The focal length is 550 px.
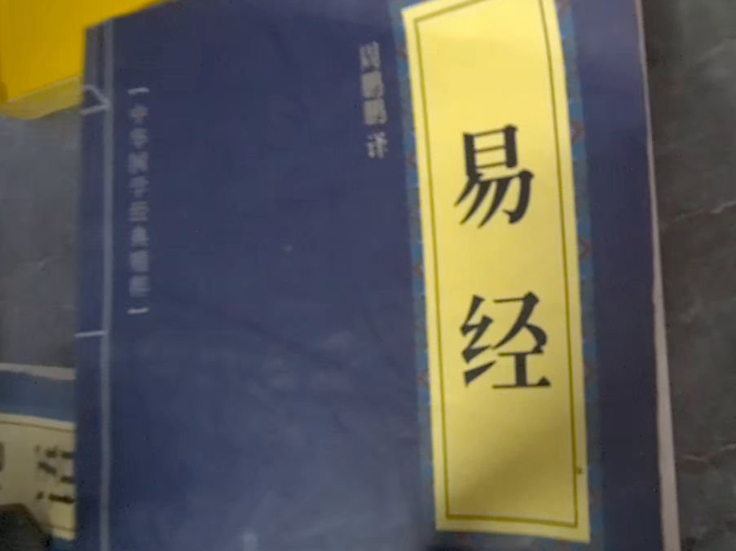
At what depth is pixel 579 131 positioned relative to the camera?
90 millimetres

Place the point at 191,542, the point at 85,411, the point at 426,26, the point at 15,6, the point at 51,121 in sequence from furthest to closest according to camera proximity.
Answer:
1. the point at 51,121
2. the point at 15,6
3. the point at 85,411
4. the point at 191,542
5. the point at 426,26

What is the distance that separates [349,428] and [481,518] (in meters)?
0.032

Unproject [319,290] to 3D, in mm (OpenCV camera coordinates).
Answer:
(-8, 3, 122)

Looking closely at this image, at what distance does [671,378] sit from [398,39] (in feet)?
0.274

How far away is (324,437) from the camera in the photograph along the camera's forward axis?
117mm

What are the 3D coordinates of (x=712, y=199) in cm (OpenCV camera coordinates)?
(6.5, -1.4, 9.2)

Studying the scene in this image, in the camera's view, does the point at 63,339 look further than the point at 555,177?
Yes

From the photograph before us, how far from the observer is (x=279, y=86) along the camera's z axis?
131mm

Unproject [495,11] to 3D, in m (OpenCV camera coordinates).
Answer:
(0.023, -0.045, 0.099)

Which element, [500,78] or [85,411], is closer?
[500,78]

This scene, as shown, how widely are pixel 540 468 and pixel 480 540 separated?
17mm

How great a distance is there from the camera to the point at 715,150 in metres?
0.092

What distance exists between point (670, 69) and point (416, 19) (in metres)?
0.050

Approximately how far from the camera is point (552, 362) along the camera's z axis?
0.090 meters

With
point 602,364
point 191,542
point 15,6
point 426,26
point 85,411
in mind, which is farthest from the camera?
point 15,6

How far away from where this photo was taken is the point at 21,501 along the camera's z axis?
0.594 ft

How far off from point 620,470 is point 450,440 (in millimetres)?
33

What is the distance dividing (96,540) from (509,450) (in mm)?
101

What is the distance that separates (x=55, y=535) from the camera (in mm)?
177

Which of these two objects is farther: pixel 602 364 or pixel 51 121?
pixel 51 121

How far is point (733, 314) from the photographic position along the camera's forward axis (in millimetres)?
90

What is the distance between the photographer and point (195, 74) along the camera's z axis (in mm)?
145
